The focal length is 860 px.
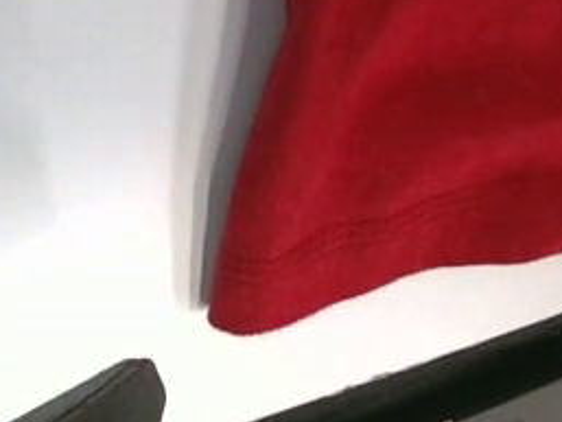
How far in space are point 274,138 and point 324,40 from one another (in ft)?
0.081

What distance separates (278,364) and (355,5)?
11.2cm

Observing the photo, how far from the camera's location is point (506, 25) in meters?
0.214

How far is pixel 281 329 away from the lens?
0.240 m

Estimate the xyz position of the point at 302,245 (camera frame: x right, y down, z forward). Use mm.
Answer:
(6, 8, 211)

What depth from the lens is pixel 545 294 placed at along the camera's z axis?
0.300 m

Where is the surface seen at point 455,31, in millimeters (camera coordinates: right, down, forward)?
(43, -44, 208)

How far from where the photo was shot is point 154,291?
212mm

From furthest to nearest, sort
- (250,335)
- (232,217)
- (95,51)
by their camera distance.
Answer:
(250,335) > (232,217) > (95,51)

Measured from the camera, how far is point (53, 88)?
174 millimetres

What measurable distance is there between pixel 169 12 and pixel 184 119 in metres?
0.024

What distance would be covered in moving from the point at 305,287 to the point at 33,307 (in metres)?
0.063

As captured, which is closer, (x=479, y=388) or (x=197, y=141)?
(x=197, y=141)

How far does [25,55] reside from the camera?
168 mm

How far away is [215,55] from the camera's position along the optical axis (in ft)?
0.613

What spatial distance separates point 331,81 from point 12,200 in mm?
69

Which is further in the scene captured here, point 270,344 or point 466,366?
point 466,366

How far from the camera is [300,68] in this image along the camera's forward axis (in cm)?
18.2

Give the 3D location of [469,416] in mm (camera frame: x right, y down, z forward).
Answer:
(71, 77, 314)

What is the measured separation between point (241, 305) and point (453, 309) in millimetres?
94

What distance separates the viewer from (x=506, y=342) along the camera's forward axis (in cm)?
30.7

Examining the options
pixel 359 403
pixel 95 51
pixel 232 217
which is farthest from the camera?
pixel 359 403

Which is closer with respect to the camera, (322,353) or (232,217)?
(232,217)
